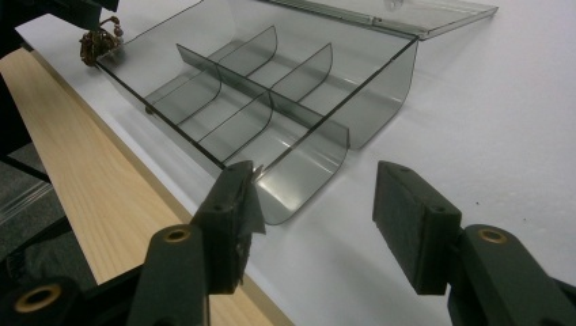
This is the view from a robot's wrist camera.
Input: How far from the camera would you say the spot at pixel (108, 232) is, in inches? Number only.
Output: 7.8
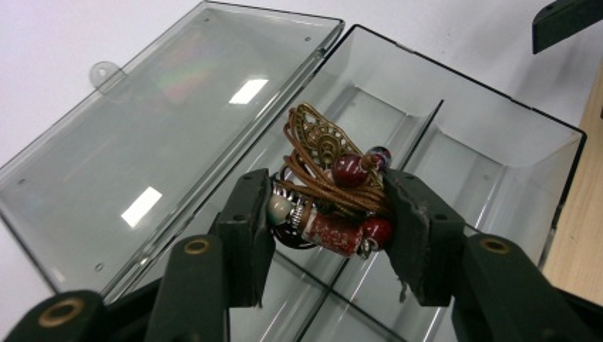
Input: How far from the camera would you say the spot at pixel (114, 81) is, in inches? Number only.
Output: 8.2
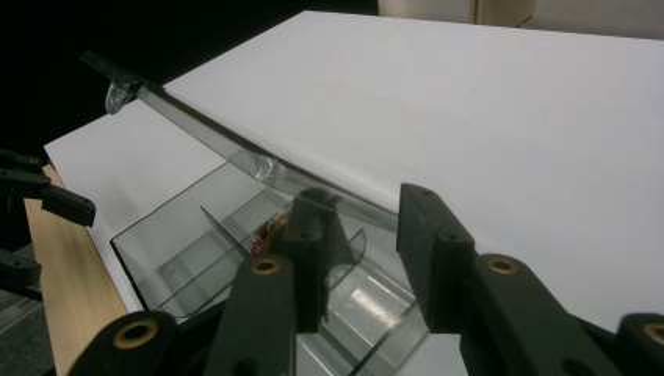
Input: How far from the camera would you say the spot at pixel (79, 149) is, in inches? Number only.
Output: 17.3
